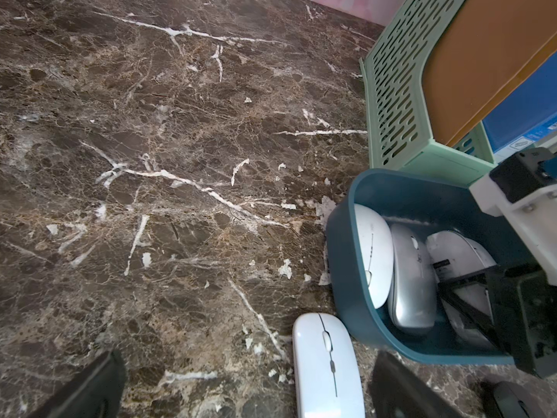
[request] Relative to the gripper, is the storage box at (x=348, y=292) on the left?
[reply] No.
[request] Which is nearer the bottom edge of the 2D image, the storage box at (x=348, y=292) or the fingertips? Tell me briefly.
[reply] The fingertips are nearer the bottom of the 2D image than the storage box at (x=348, y=292).
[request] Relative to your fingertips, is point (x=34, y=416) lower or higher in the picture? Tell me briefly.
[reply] Point (x=34, y=416) is lower in the picture.
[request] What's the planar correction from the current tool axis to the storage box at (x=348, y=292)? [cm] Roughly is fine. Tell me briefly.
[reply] It's 9 cm right and 7 cm down.
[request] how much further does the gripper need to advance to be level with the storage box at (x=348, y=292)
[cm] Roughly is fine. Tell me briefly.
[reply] 11 cm forward.
